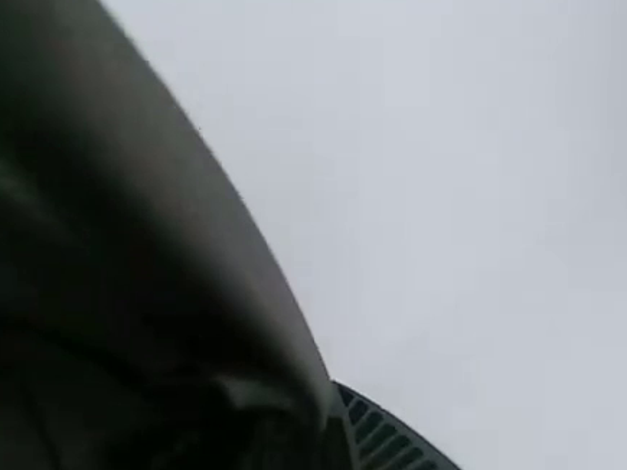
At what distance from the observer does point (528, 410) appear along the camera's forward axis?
0.481 metres

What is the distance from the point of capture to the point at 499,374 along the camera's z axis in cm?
49.5

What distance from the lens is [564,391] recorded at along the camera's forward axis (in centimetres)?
48.5

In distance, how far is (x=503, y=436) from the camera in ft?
1.551

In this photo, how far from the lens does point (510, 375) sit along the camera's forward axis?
0.494 m

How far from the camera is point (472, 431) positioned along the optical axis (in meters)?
0.478

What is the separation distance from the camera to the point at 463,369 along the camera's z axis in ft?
1.634

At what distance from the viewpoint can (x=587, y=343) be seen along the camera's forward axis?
1.627 feet

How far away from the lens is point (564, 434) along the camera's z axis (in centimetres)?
46.6
